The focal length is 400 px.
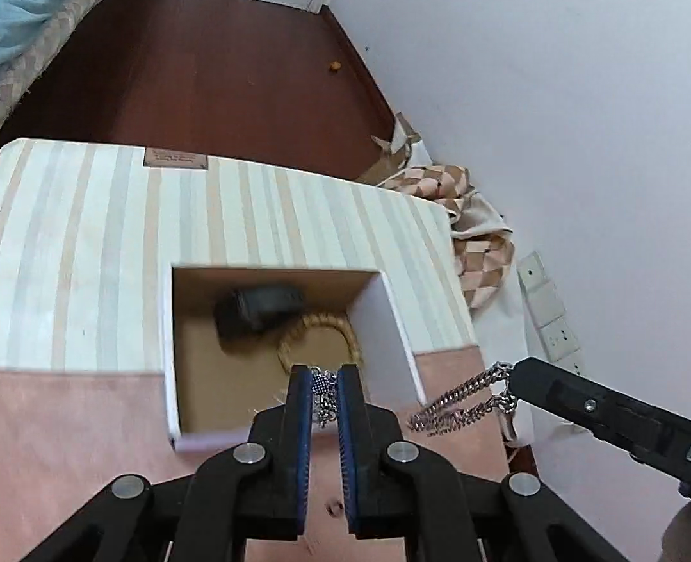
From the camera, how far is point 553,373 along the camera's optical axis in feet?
0.49

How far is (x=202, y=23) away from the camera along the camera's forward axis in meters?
1.47

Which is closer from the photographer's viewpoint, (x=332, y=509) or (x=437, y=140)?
(x=332, y=509)

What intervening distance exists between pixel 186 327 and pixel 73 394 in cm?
11.1

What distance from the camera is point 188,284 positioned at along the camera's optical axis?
0.911 feet

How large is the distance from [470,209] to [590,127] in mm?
393

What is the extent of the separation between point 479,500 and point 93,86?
1.43 metres

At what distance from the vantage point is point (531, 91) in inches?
33.56

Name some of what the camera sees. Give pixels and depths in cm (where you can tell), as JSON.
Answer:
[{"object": "floor", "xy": [223, 63], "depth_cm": 133.3}, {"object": "open white box", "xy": [171, 351], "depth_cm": 22.3}, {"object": "silver chain", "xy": [453, 407]}]

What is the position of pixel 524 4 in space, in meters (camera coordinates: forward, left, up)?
(0.815, -0.516, 0.766)

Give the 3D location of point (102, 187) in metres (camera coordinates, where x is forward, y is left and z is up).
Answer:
(0.337, 0.246, 0.095)

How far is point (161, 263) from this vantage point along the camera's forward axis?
0.33 metres

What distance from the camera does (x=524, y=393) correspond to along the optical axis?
15.3 cm

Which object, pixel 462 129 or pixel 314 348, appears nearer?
pixel 314 348

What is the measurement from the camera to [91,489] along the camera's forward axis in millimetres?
207

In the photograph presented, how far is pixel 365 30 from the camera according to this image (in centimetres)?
161.1

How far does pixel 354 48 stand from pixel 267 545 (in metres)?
1.99

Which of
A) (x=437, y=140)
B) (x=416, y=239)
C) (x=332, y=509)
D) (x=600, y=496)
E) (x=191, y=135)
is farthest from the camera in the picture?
(x=437, y=140)
